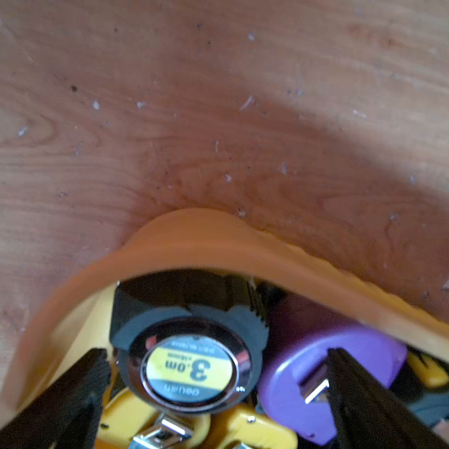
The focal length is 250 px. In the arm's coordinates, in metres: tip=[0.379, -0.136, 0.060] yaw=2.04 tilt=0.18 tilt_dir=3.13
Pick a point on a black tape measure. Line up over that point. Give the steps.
Black tape measure: pixel (184, 311)
Spot straight below the gripper: (211, 356)
Gap right in the picture ≈ -0.009 m
Gap up in the picture ≈ 0.019 m
Picture right, in the arm's axes = (cos(yaw), sin(yaw)) = (cos(2.04), sin(2.04)) = (-0.452, 0.892)
Picture up, in the arm's axes = (-sin(yaw), cos(yaw)) = (-0.892, -0.452)
Move = gap right × picture right + gap up × picture up = -0.009 × (-0.452, 0.892) + 0.019 × (-0.892, -0.452) = (-0.013, -0.017) m
New position = tip + move = (0.379, -0.136) + (-0.013, -0.017) = (0.366, -0.153) m
Distance to move = √((-0.013)² + (-0.017)²) = 0.021 m
Lined up to begin with (within 0.02 m)? 0.021 ≥ 0.02, so no
